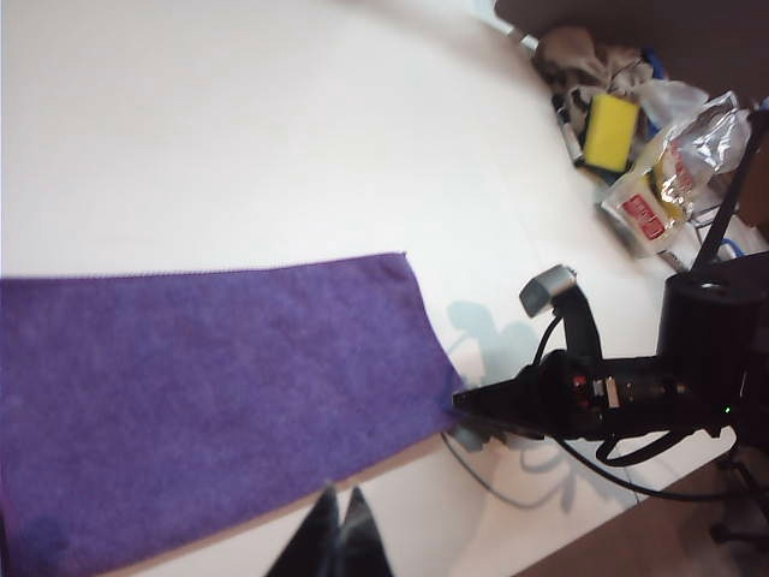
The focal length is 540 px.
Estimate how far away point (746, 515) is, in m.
2.334
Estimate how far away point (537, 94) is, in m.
0.862
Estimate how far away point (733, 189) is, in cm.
84.9
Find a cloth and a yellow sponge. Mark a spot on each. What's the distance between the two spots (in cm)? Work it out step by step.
Cloth: pixel (174, 405), depth: about 29.0 cm
Yellow sponge: pixel (613, 114), depth: about 82.7 cm
Difference in the image plane: about 55.2 cm
Depth difference = 82.7 - 29.0 = 53.7 cm
Straight-line distance = sqrt(difference in the image plane^2 + depth difference^2) = sqrt(55.2^2 + 53.7^2) = 77.0 cm
